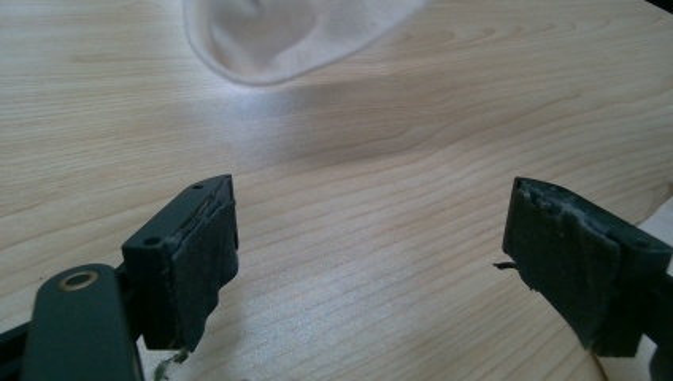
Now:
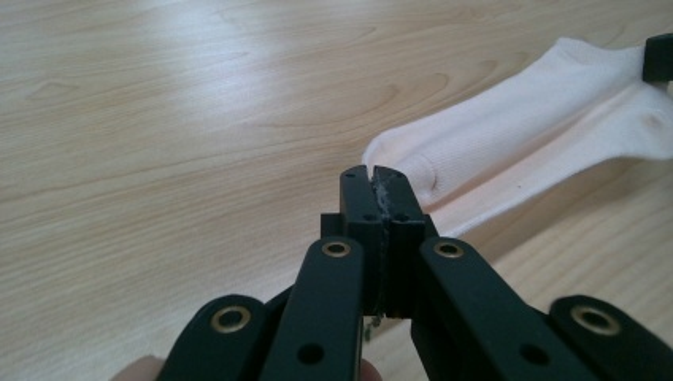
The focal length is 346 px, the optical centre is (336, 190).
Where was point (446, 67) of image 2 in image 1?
[453, 27]
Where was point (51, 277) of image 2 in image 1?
[146, 105]
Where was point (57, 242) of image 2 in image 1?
[150, 87]
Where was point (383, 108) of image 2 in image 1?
[399, 45]
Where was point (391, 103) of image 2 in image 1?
[406, 43]
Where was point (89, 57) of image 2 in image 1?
out of view
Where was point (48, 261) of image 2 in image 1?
[144, 96]
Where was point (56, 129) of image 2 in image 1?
[146, 27]
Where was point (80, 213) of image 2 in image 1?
[165, 74]
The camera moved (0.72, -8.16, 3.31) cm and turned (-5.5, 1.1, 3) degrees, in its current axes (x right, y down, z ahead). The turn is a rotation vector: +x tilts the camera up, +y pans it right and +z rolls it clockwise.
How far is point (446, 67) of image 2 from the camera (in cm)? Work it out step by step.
Match in image 1: (453, 27)
Lens distortion: small
With the camera's turn undone = (453, 27) rotated by (5.5, -1.1, -3) degrees = (442, -21)
Disparity in y = -21 − 67 = -88 px
Pixels from centre = -21 − 190 = -211 px
Depth = (focal length × move down − pixels from centre × move ahead) / disparity = (346 × (-8.16) − (-211) × 3.31) / (-88) = (-2823.36 − (-698.41)) / (-88) = -2124.95 / (-88) = 24.1 cm
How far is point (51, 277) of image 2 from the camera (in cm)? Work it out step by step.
Match in image 1: (146, 105)
Lens distortion: small
With the camera's turn undone = (146, 105) rotated by (5.5, -1.1, -3) degrees = (127, 78)
Disparity in y = 78 − 277 = -199 px
Pixels from centre = 78 − 190 = -112 px
Depth = (focal length × move down − pixels from centre × move ahead) / disparity = (346 × (-8.16) − (-112) × 3.31) / (-199) = (-2823.36 − (-370.72)) / (-199) = -2452.64 / (-199) = 12.3 cm
